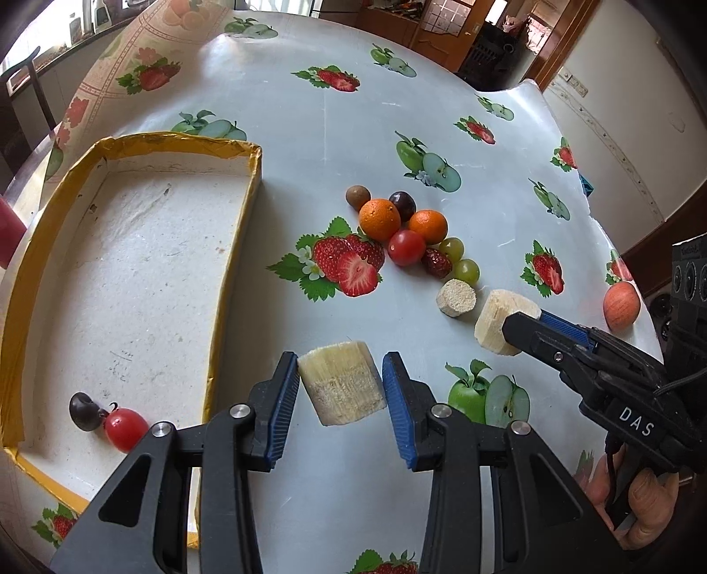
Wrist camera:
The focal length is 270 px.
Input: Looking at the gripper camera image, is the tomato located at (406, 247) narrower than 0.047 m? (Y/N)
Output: Y
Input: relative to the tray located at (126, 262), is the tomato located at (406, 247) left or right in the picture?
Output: right
